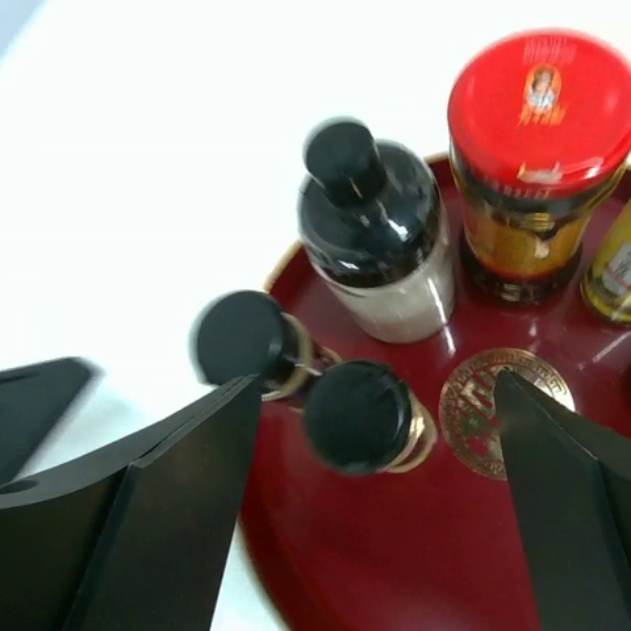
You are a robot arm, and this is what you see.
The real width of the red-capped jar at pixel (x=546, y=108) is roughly 6.0 centimetres.
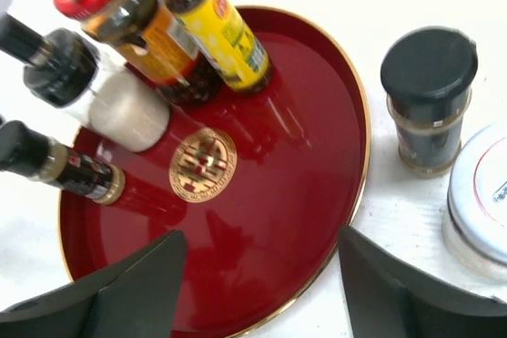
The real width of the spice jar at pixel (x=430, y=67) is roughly 4.0 centimetres.
